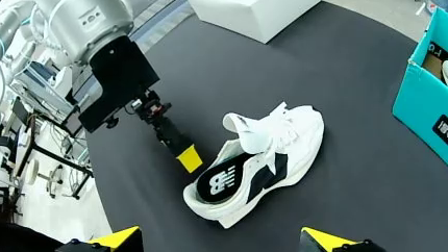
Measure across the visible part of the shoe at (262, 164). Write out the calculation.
True size ≈ 14.8 cm
Edges: (224, 143), (295, 183)
Size in pixels = √((295 - 224)² + (183 - 143)²) = 81 px
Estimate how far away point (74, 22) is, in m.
0.175
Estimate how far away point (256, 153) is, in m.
0.326
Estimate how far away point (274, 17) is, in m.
0.519
